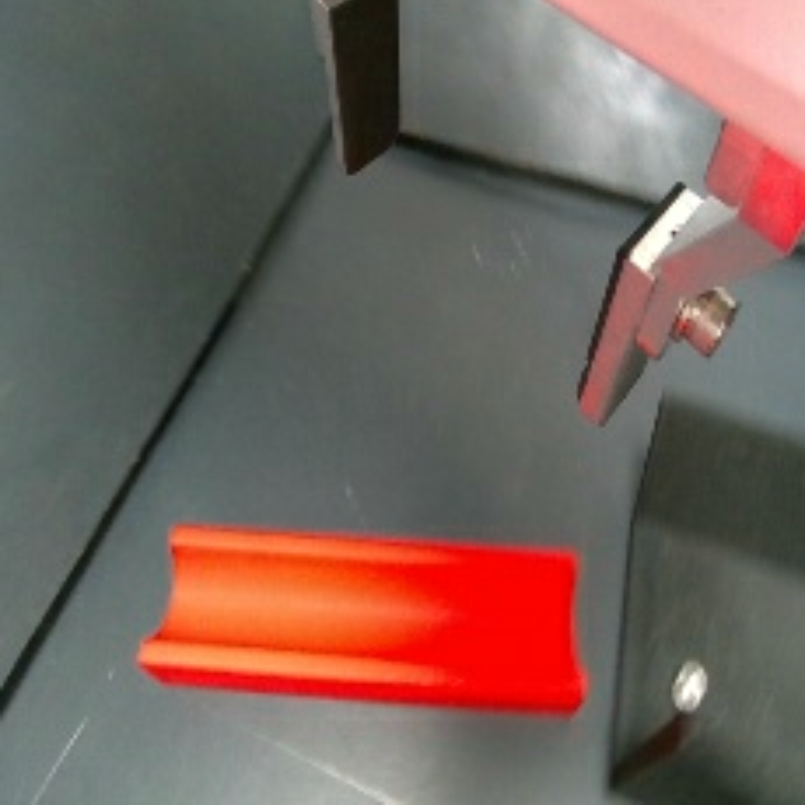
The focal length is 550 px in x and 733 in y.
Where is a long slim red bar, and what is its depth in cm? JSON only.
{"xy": [246, 610], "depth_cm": 19.9}
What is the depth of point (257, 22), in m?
0.31
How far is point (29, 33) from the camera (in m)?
0.23
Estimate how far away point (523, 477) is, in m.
0.24
